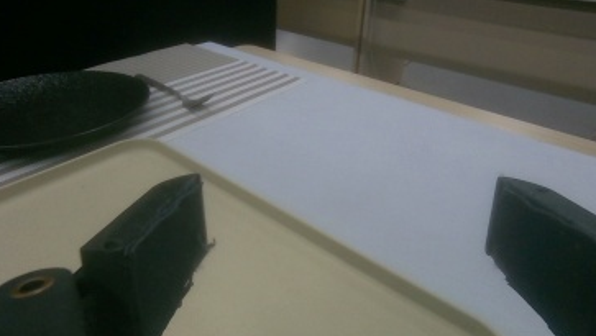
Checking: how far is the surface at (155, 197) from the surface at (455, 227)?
27.3 cm
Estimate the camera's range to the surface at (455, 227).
29.4 cm
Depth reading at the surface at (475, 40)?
142.5 cm
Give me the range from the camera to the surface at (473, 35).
142.0 cm
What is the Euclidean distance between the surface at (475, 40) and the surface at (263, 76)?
123.1 cm
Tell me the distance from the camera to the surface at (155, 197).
8.1 cm
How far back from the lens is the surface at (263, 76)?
55.2 cm
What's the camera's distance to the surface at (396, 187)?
33.6 cm
